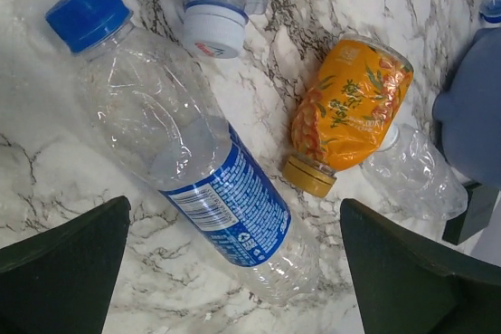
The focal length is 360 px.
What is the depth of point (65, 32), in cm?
14.0
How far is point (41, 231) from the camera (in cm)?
18.4
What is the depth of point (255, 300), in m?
0.320
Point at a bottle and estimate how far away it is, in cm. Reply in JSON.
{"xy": [147, 105], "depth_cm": 16.1}
